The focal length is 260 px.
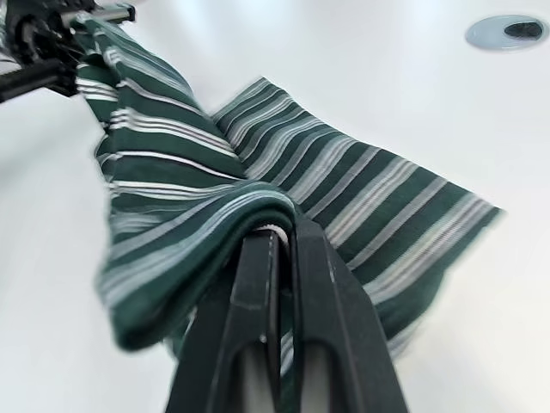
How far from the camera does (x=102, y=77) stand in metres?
0.161

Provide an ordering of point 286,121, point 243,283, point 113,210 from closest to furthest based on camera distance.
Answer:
point 243,283 < point 113,210 < point 286,121

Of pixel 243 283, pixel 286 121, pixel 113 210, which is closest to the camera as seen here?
pixel 243 283

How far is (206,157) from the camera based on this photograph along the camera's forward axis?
0.168 m

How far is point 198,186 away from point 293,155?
71 mm

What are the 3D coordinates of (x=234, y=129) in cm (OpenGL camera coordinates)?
(-3.7, 7.8, -22.7)

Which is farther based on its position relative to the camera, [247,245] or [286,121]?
[286,121]

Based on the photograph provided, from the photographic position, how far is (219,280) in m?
0.064

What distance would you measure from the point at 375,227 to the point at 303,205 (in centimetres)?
4.5

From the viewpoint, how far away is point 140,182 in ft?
0.457

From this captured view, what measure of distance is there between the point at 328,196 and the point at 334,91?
0.118m

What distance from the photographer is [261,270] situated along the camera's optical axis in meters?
0.064

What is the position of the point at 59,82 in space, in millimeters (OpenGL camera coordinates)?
(-148, 93, -176)

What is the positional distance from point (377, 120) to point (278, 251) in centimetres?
16.1

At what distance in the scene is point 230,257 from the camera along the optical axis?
0.071 m

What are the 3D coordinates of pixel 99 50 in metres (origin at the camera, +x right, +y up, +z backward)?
(-0.111, 0.105, -0.161)

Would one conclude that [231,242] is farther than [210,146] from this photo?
No

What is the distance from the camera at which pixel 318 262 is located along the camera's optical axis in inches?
2.57

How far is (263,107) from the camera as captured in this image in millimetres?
235

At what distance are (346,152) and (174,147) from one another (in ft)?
0.354

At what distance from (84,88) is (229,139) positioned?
0.328 ft

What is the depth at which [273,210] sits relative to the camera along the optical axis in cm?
7.7
